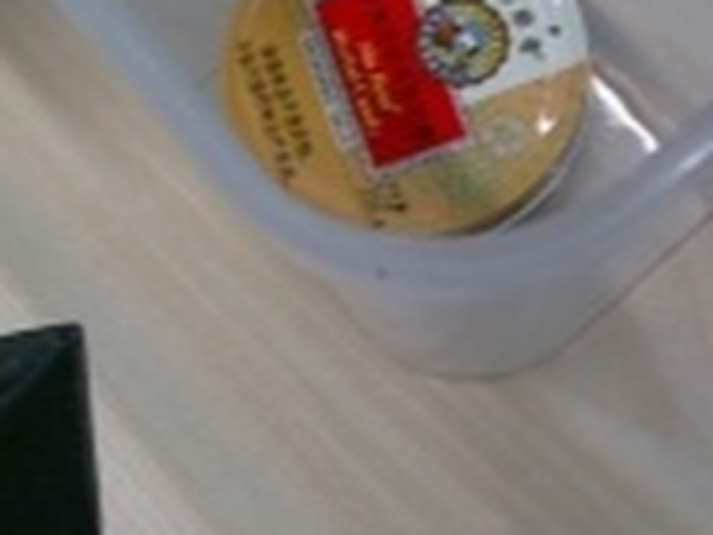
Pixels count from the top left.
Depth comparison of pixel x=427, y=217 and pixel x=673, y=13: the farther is pixel x=673, y=13.
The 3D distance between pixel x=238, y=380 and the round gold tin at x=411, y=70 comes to 7.0 cm.
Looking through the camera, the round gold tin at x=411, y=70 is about 21.4 cm away.
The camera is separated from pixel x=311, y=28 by 21.9 cm.
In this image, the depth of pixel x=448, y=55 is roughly 21.4 cm.
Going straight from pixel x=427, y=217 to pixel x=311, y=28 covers 4.3 cm.
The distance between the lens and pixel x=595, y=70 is 23.8 cm.
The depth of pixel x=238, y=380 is 23.1 cm.
